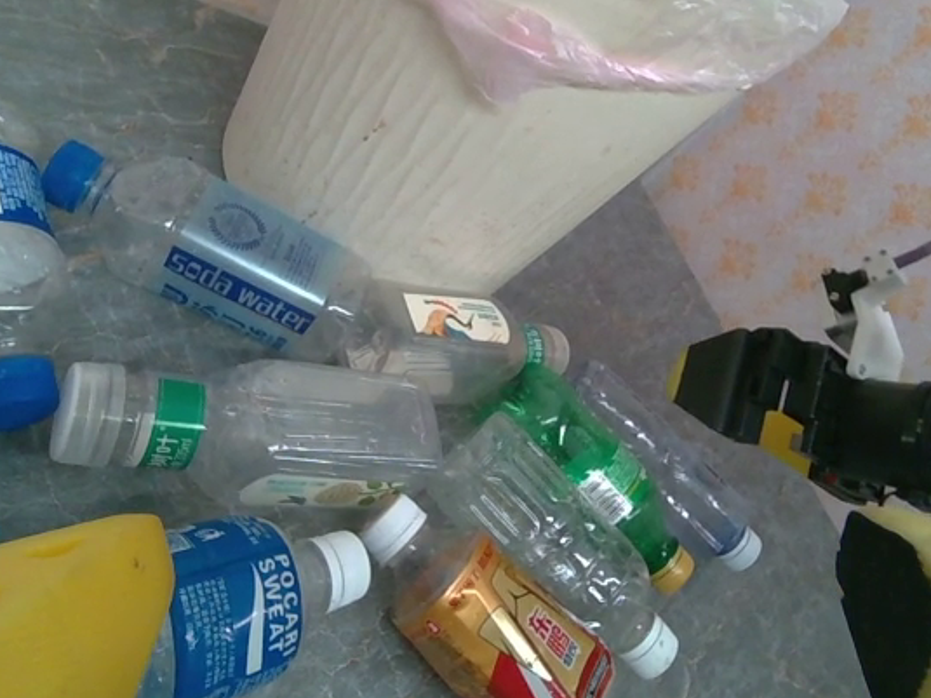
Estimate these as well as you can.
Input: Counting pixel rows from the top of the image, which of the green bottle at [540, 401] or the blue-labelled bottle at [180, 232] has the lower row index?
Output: The blue-labelled bottle
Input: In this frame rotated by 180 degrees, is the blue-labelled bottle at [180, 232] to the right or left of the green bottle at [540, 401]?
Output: Right
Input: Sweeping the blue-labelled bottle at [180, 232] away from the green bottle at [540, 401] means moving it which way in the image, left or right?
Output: Left
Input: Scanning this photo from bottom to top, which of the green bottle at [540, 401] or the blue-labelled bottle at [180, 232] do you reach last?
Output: The blue-labelled bottle
